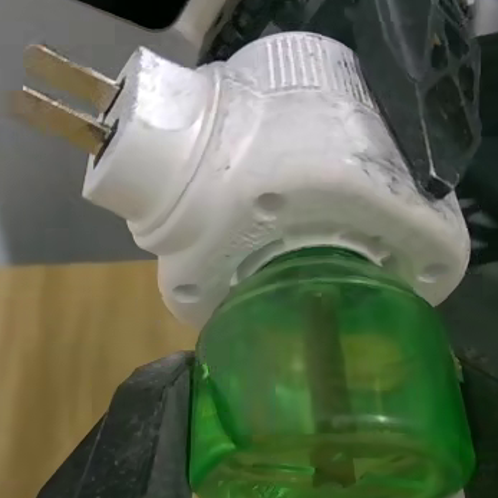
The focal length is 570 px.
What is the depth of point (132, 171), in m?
0.090
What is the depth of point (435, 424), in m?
0.076
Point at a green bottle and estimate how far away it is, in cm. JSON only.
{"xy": [330, 421], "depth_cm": 7.3}
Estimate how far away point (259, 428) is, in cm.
7.5
